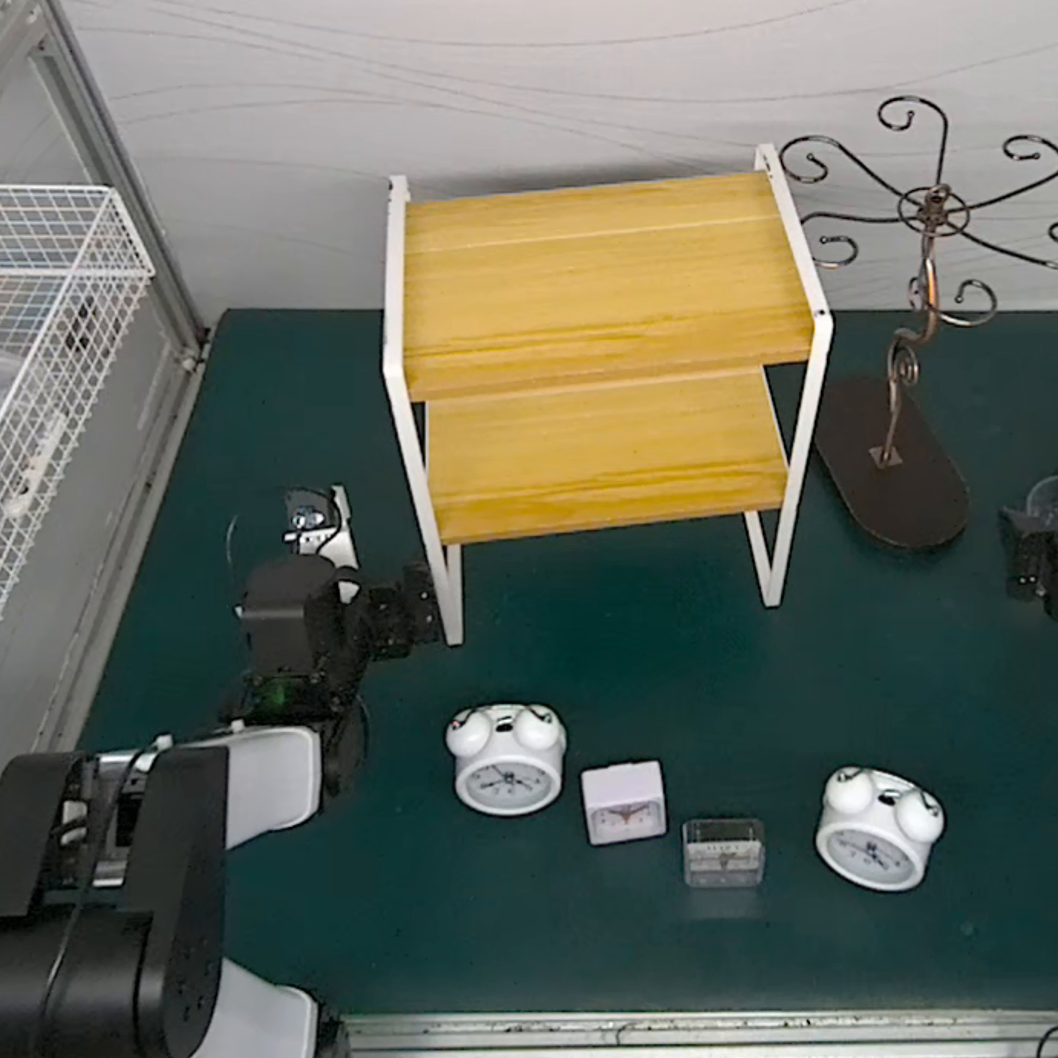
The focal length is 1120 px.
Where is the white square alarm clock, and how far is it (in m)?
(626, 801), 0.842 m
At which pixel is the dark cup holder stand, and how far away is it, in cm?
(904, 463), 109.6 cm
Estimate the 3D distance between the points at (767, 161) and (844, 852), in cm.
52.6
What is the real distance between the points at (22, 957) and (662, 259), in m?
0.560
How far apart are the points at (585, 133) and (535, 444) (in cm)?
34.8
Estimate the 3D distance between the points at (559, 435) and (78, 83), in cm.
54.6
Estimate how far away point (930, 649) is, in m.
1.016
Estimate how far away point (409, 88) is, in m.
1.050
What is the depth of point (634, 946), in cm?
84.1
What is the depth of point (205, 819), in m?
0.482
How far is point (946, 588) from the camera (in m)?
1.036
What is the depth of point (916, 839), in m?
0.794
